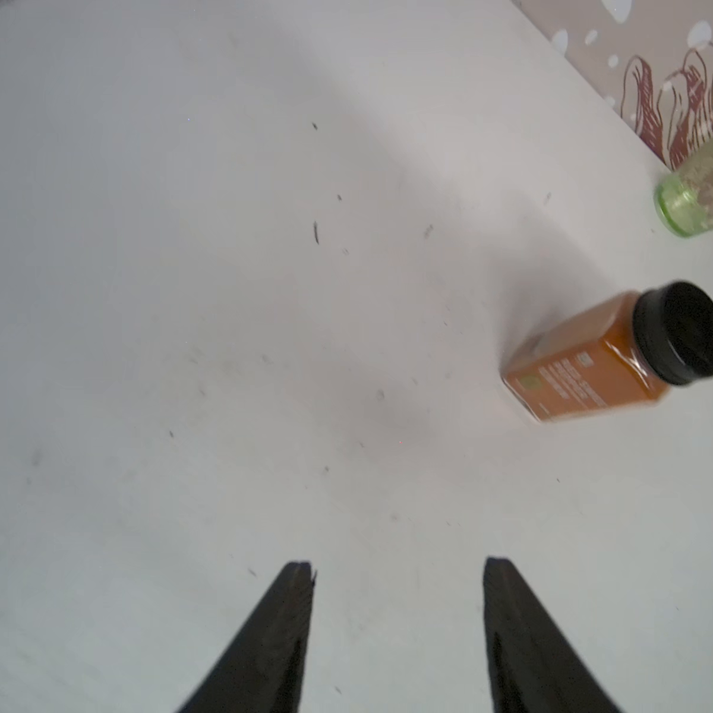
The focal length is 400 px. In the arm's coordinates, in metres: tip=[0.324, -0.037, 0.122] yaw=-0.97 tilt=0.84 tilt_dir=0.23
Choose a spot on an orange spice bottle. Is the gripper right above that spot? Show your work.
Orange spice bottle: at (646, 343)
Spot straight below the gripper: (313, 526)
Gap right in the image ≈ 0.119 m
Gap up in the image ≈ 0.073 m
Image right, in the arm's axes = (cos(yaw), sin(yaw)) = (cos(-0.97), sin(-0.97)) = (0.565, -0.825)
Image up, in the arm's axes = (-sin(yaw), cos(yaw)) = (0.825, 0.565)
Move = gap right × image right + gap up × image up = 0.119 × (0.565, -0.825) + 0.073 × (0.825, 0.565) = (0.127, -0.057) m
New position = tip + move = (0.324, -0.037) + (0.127, -0.057) = (0.451, -0.094) m
Distance to move = √(0.127² + (-0.057)²) = 0.139 m
Lined up (within 0.02 m)? 0.139 ≥ 0.02, so no
